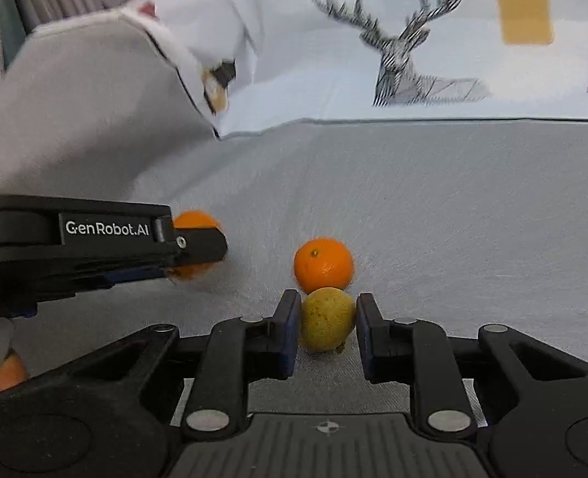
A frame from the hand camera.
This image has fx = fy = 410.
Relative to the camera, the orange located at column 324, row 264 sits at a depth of 25 centimetres.
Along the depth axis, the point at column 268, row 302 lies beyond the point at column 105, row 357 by 19 centimetres.
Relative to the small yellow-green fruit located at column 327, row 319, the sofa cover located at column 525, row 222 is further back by 12 centimetres.
